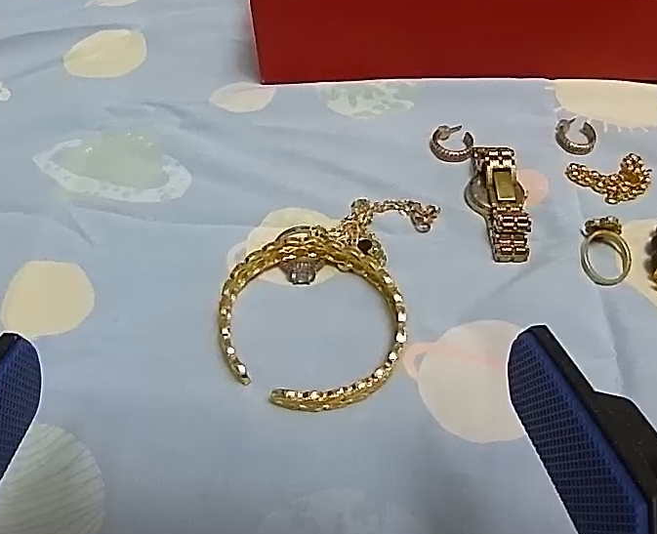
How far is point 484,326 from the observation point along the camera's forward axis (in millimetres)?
188

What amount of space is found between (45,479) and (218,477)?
51 millimetres

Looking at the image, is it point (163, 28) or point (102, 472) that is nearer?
point (102, 472)

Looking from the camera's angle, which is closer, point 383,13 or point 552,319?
point 552,319

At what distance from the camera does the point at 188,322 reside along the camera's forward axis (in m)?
0.190

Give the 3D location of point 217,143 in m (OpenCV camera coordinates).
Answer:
(-0.045, -0.050, 0.240)

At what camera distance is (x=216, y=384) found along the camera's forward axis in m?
0.177

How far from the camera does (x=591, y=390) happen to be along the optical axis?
0.311ft

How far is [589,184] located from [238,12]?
0.203 meters

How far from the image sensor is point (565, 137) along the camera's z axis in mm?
241

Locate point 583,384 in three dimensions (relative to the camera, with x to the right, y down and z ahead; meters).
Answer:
(0.043, 0.021, 0.096)

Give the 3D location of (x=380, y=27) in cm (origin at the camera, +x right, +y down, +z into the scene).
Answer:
(2.3, -10.0, 24.1)

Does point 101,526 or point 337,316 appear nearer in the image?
point 101,526

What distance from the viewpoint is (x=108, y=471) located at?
15.9 cm

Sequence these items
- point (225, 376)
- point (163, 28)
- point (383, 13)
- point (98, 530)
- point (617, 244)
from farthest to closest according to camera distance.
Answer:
1. point (163, 28)
2. point (383, 13)
3. point (617, 244)
4. point (225, 376)
5. point (98, 530)

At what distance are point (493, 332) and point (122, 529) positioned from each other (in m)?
0.124

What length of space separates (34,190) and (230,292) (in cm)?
10.0

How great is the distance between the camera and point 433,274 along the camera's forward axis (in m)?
0.201

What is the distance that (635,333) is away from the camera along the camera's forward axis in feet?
0.603

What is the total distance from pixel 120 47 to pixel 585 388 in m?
0.279

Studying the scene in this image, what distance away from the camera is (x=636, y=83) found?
0.864 ft

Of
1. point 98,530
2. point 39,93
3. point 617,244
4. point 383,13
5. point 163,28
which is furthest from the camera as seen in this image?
point 163,28

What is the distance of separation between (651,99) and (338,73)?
0.508 feet
